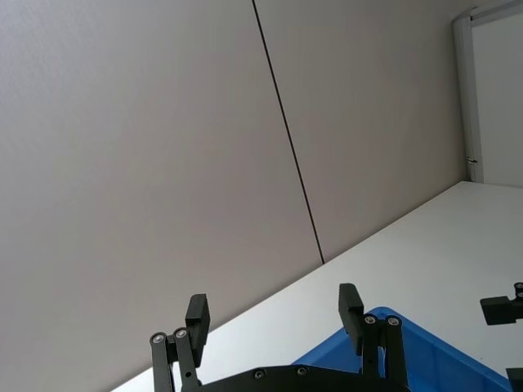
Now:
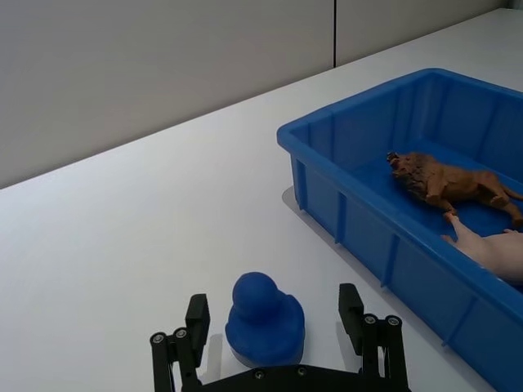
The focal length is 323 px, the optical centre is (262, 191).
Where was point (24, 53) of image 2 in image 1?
[71, 323]
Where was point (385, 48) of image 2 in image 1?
[366, 236]
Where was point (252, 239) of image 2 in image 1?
out of view
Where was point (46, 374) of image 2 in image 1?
out of view
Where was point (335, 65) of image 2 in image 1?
[323, 261]
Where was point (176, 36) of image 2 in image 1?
[184, 279]
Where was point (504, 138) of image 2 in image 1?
[449, 380]
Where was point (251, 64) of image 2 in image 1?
[248, 281]
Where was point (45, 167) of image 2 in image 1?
out of view
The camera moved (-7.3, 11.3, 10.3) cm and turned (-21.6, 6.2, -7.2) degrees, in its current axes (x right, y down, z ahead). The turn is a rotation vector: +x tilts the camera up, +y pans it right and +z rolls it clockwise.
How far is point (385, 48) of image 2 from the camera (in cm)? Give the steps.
Match in image 1: (366, 236)
Lens distortion: small
Without the rotation = (366, 236) rotated by (21.6, -6.2, 7.2) degrees = (331, 124)
Disparity in y = 124 - 48 = 76 px
Pixels from centre = 124 - 191 = -67 px
Depth = (focal length * move down - pixels from centre * move ahead) / disparity = (323 * 11.3 - (-67) * 10.3) / 76 = (3649.9 - (-690.1)) / 76 = 4340 / 76 = 57.1 cm
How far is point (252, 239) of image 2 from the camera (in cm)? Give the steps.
Match in image 1: out of view, so can't triangulate
Depth: about 25.8 cm
